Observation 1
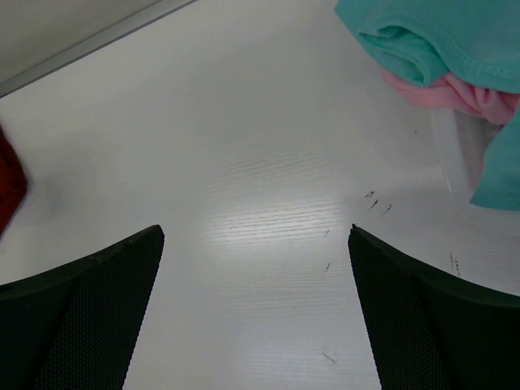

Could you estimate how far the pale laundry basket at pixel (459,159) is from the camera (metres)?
0.202 m.

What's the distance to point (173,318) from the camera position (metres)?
0.418 m.

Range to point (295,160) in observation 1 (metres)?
0.355 m.

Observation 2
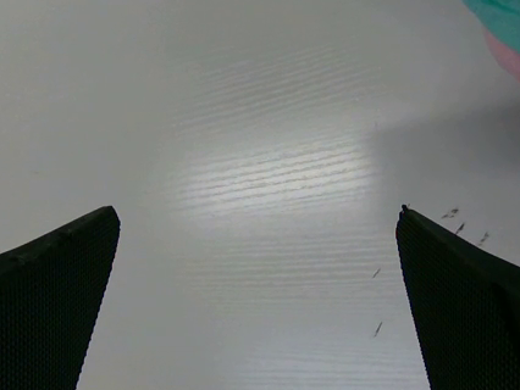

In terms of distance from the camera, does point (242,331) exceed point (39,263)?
Yes.

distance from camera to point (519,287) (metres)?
0.087 m.

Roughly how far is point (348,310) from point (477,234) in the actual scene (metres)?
0.096 m.

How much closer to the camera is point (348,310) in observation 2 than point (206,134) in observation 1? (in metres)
0.083 m.

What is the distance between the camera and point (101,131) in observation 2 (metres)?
0.381 m.

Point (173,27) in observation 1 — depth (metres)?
0.424 m.

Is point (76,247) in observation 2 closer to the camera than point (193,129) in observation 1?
Yes.

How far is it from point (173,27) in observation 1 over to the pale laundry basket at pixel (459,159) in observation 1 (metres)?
0.389 m.

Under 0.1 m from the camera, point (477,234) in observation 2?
No.

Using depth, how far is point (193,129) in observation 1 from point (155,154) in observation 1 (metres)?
0.068 m.

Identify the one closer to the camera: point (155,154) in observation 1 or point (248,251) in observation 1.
Point (248,251) in observation 1.

